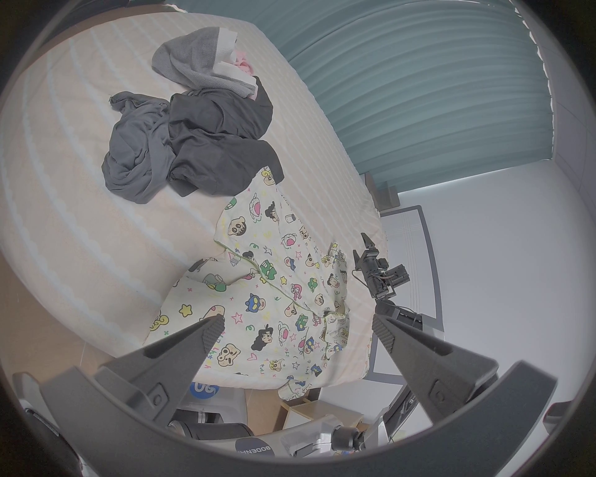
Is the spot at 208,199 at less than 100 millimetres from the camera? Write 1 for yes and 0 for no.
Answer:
0
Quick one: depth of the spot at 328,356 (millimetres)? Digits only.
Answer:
467
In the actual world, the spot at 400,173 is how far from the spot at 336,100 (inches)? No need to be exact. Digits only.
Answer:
38
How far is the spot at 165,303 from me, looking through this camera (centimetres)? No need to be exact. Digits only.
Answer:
19
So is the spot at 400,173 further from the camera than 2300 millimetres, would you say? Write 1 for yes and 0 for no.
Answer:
0
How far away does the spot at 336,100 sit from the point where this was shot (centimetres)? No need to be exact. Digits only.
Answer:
108
